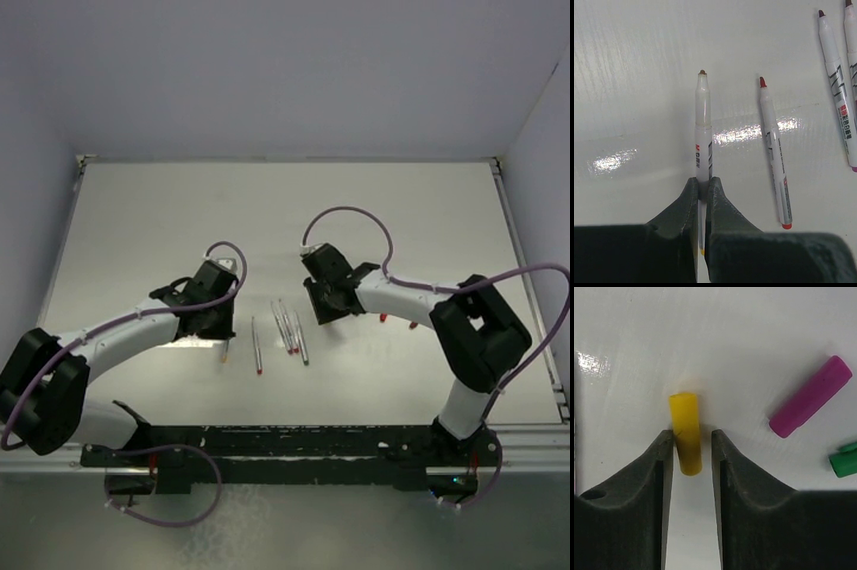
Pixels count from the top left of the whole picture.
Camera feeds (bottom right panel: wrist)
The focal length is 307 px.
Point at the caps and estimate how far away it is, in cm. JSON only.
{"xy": [810, 397], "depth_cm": 13.2}
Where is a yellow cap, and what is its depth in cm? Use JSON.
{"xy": [687, 425], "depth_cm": 13.8}
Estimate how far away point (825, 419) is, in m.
0.14
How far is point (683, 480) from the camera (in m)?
0.16
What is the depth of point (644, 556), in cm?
7.1
